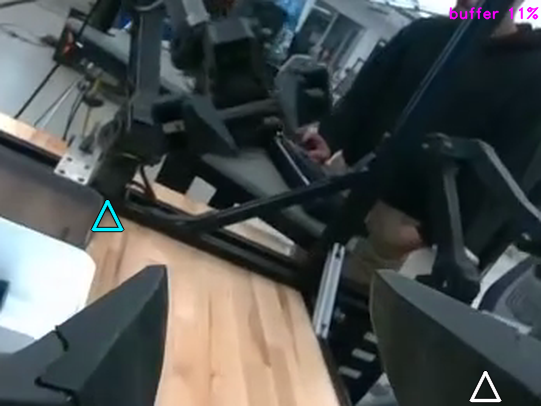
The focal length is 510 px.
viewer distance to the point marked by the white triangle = 70 mm.
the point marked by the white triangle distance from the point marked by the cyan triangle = 722 mm.
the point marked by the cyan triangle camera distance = 739 mm.
